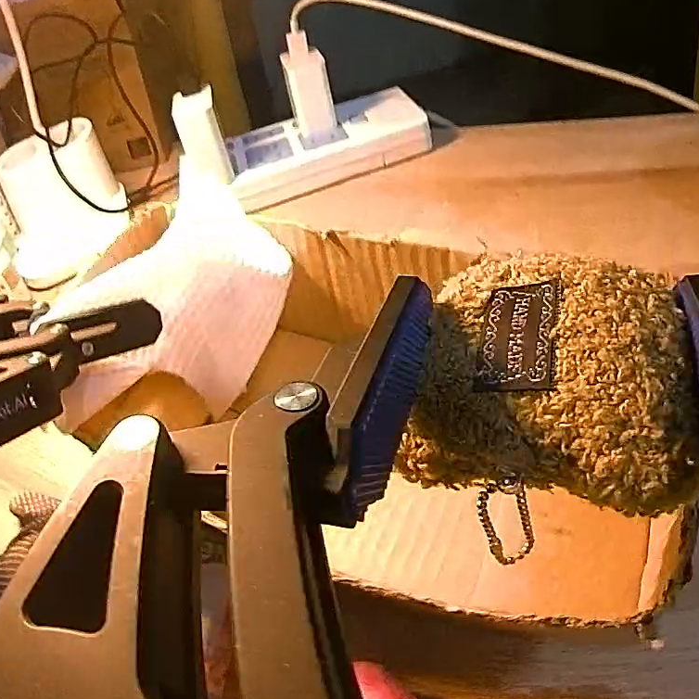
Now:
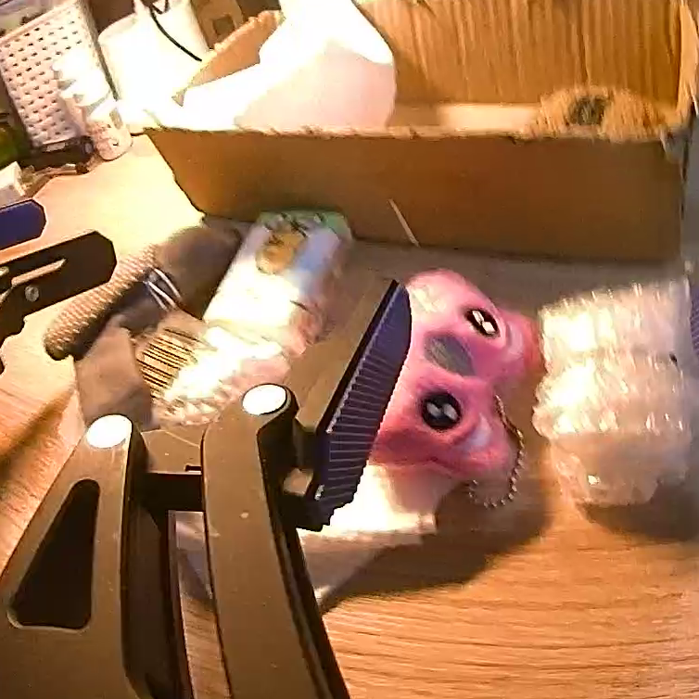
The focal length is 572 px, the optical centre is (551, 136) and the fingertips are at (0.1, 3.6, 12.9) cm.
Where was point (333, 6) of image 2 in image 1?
[225, 224]
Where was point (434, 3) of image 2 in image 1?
[350, 243]
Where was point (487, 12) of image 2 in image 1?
[417, 266]
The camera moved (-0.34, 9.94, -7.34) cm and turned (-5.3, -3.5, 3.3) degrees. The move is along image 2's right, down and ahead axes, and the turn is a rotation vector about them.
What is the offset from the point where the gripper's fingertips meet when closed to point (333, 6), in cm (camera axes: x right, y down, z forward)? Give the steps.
Match in image 1: (225, 224)
Lens distortion: too large to triangulate
Estimated depth ≈ 30.5 cm
Right of the camera ≈ -12.5 cm
Down from the camera ≈ -7.4 cm
Offset = (right, down, depth) − fingertips = (-12.5, -7.4, 30.5) − (0.1, 3.6, 12.9) = (-12.6, -11.0, 17.6) cm
Would closing now pinch that exact spot? no
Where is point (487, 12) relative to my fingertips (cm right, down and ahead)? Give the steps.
Match in image 1: (417, 266)
Lens distortion: small
Without the rotation = (417, 266) rotated by (5.3, 3.5, -3.3) degrees = (461, 216)
Disparity in y = 216 − 12 = 204 px
Pixels from centre = 216 − 136 = 80 px
Depth = (focal length × move down − pixels from centre × move ahead) ÷ disparity = (572 × 9.94 − 80 × (-7.34)) ÷ 204 = (5685.68 − (-587.2)) ÷ 204 = 6272.88 ÷ 204 = 30.7 cm
Right of the camera = (x − centre x) × depth ÷ focal length = (487 − 551) × 30.7 ÷ 572 = -3.4 cm
Down from the camera = (y − centre y) × depth ÷ focal length = (12 − 136) × 30.7 ÷ 572 = -6.7 cm
Offset = (right, down, depth) − fingertips = (-3.4, -6.7, 30.7) − (0.1, 3.6, 12.9) = (-3.5, -10.3, 17.8) cm
Would closing now pinch that exact spot? no
